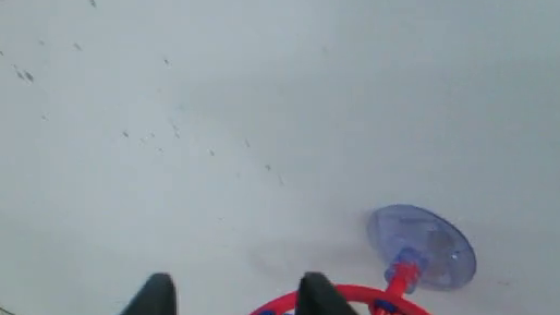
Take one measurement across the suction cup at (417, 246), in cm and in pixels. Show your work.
Real size ~ 4.0 cm
Endpoints: (367, 235), (475, 259)
Size in the image = sqrt((475 - 367)**2 + (259 - 235)**2) = 111 px
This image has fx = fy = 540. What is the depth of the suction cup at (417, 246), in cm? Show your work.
Depth = focal length * real size / size in the image = 540 * 4.0 / 111 = 19.5 cm
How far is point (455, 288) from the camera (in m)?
0.204
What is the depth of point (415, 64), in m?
0.163
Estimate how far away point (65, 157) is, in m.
0.336
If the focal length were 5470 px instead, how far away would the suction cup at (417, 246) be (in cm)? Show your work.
Depth = focal length * real size / size in the image = 5470 * 4.0 / 111 = 197.1 cm
